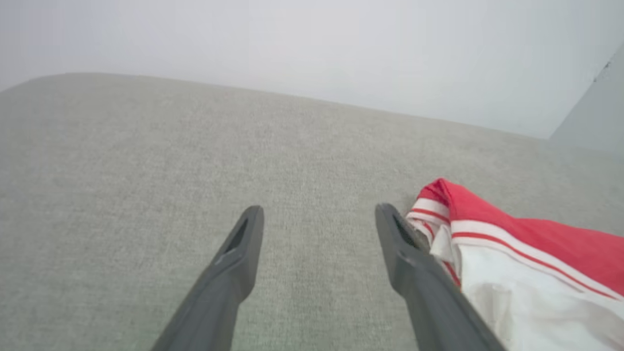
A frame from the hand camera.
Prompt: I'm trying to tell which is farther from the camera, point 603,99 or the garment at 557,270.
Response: point 603,99

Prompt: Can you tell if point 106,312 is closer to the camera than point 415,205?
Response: yep

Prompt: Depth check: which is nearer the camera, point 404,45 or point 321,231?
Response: point 321,231

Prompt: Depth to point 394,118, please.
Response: approximately 39.0 cm

